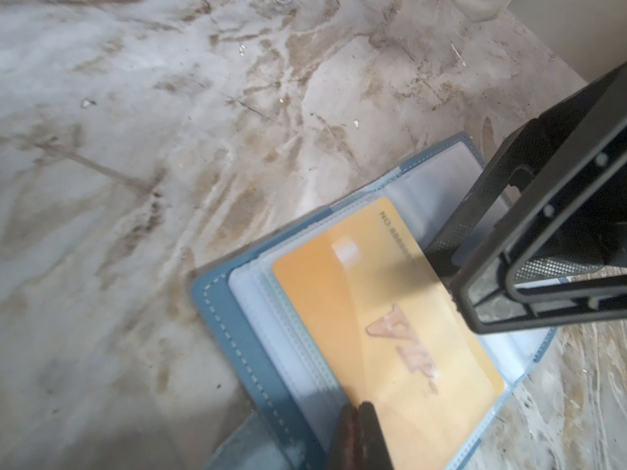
Compute the depth of the point at [117, 115] in camera coordinates. A rough figure will do. Don't use digits.
One hundred twenty millimetres.
Compute the depth of the point at [62, 268] in camera coordinates. A rough figure will do. Don't use digits.
Ninety-nine millimetres.
Compute the depth of the point at [356, 290] in camera coordinates. A rough figure will do. Don't use digits.
One hundred five millimetres.
Compute the depth of the point at [17, 171] in camera coordinates. A rough figure will do. Don't use digits.
One hundred five millimetres.
Compute the depth of the point at [337, 404] in camera coordinates. A rough figure will do. Don't use digits.
Ninety-four millimetres.
Compute the depth of the point at [407, 451] in camera coordinates. A rough figure will do. Don't use digits.
Ninety-three millimetres.
I'm checking: the point at [326, 397] further than 200 millimetres from the camera?
No.
